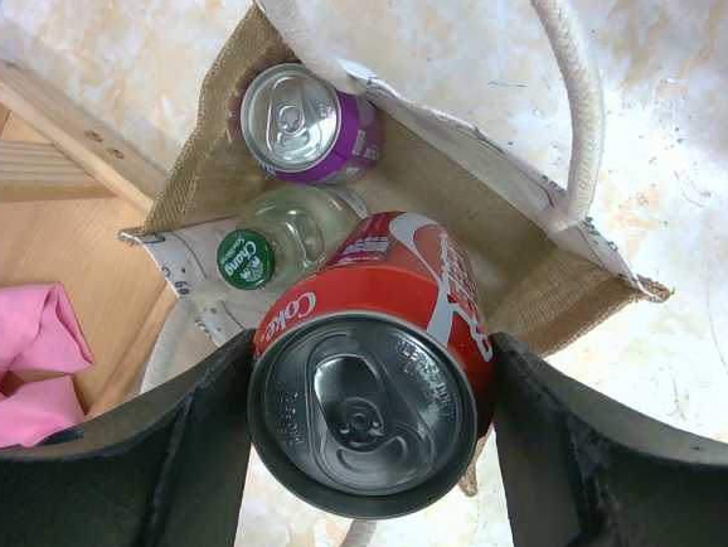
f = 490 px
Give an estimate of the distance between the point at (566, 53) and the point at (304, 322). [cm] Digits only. 10.1
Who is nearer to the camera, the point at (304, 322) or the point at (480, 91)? point at (304, 322)
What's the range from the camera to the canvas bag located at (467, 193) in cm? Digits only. 35.3
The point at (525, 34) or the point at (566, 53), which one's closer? point at (566, 53)
